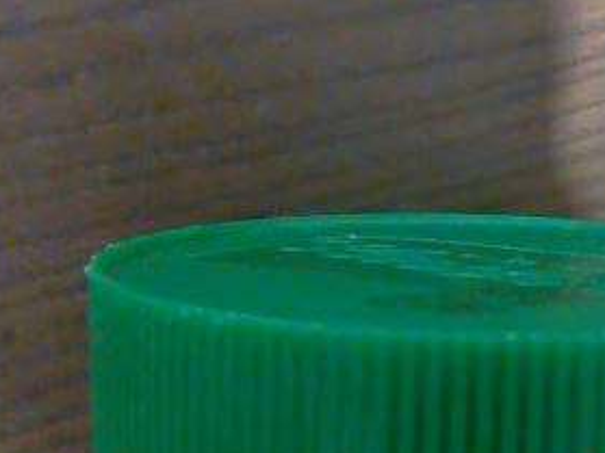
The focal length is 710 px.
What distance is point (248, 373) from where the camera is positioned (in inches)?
2.12

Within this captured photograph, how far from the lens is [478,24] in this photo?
97mm

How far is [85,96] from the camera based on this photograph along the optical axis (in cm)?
9.1

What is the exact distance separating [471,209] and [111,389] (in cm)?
5.7

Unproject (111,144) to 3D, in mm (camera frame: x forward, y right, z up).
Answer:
(92, -22, 10)

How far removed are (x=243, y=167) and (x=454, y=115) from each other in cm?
3.0

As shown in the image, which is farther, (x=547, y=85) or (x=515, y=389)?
(x=547, y=85)

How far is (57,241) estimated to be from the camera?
9.3 centimetres

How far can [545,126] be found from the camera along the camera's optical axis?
3.96 inches

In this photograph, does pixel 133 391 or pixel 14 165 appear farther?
pixel 14 165

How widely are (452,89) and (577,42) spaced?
0.021m

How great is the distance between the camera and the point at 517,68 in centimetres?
9.9

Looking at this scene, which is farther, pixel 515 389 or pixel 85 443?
pixel 85 443

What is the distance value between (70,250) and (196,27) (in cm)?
3.1

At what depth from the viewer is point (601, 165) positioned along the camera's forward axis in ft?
0.339

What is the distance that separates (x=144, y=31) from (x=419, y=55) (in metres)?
0.035

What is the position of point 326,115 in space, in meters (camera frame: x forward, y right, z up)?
(0.096, 0.004, 0.015)

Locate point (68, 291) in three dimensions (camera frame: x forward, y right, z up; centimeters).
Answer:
(9.4, -2.8, -0.8)

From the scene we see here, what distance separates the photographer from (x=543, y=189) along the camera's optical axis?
0.102m

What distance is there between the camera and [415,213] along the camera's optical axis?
0.098m
